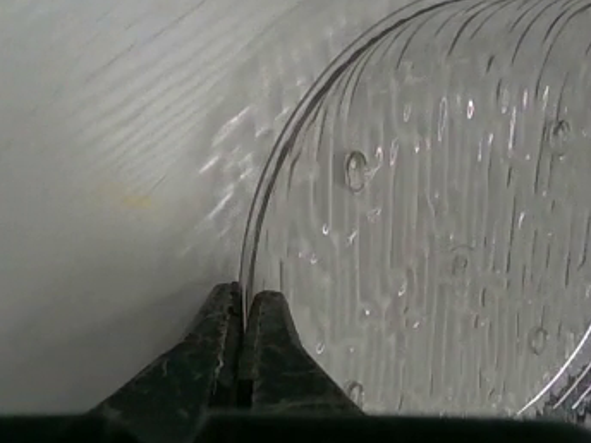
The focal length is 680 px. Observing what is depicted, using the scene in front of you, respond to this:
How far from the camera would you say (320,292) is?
16.5 centimetres

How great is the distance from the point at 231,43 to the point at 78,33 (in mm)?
31

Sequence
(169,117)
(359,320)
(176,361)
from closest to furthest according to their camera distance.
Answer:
(176,361), (169,117), (359,320)

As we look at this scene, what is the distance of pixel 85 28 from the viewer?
0.128 m

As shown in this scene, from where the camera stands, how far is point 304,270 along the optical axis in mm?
162

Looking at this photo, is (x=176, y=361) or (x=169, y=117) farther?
(x=169, y=117)

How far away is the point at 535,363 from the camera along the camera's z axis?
0.670 ft

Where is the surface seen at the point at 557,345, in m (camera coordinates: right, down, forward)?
(0.080, 0.038, 0.208)

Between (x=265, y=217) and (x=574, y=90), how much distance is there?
95mm

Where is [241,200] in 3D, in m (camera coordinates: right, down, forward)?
(-0.012, -0.005, 0.153)

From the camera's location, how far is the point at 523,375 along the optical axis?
7.98 inches

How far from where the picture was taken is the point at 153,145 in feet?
0.460

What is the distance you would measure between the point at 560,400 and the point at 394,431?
0.202 m

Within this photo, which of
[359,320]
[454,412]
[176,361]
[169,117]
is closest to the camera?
[176,361]

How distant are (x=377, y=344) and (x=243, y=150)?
2.49 inches

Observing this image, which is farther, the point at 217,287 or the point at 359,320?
the point at 359,320

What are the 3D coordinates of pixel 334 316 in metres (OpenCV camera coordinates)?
(0.009, 0.024, 0.168)

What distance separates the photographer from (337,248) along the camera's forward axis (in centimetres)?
16.5

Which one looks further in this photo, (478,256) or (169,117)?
(478,256)

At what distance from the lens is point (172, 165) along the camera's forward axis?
0.470ft

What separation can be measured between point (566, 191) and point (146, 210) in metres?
0.119

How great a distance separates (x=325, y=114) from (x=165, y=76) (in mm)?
38

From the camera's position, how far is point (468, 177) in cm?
17.6
